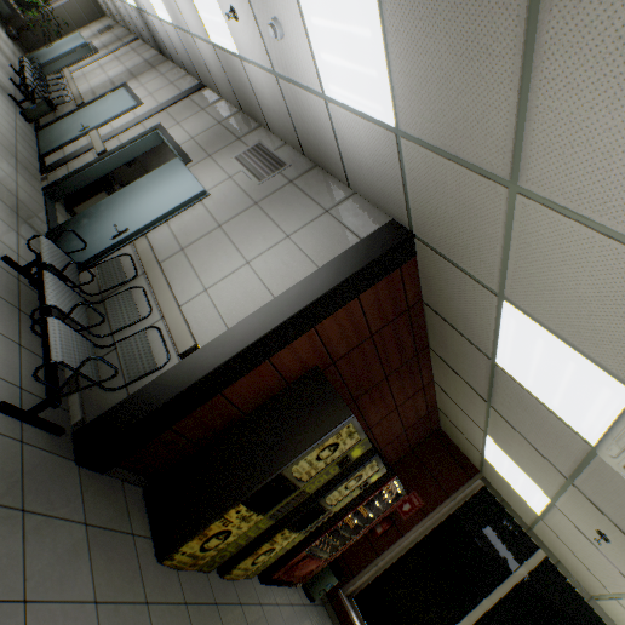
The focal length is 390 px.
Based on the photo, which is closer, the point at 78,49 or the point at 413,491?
the point at 413,491

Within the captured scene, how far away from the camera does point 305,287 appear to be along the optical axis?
3.41 m

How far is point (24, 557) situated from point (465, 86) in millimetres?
3433

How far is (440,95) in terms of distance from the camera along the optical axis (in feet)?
6.87

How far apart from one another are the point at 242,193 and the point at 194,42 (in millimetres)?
3250

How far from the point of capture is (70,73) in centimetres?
1062

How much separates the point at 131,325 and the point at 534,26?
3.60m

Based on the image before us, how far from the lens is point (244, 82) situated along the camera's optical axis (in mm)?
5028

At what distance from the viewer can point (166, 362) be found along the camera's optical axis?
3.29 m

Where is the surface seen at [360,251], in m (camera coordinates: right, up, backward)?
(0.44, 0.56, -3.47)

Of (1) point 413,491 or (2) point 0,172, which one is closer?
(2) point 0,172

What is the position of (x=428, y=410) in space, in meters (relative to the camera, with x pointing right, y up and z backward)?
(1.93, -1.60, -6.42)

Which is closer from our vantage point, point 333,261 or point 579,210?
point 579,210

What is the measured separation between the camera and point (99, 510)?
300cm

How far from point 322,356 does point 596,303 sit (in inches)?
95.1

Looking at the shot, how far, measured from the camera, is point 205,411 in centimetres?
351

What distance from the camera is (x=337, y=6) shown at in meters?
2.41

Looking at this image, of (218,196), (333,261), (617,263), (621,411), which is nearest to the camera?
(617,263)

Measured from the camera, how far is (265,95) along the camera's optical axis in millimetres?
4577

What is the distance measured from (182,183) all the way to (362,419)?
387 centimetres

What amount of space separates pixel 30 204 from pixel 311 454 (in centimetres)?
527

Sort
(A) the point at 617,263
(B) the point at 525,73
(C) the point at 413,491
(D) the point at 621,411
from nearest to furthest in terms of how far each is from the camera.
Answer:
(B) the point at 525,73, (A) the point at 617,263, (D) the point at 621,411, (C) the point at 413,491

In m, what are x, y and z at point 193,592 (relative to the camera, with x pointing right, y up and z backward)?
(-0.99, -2.35, -3.41)
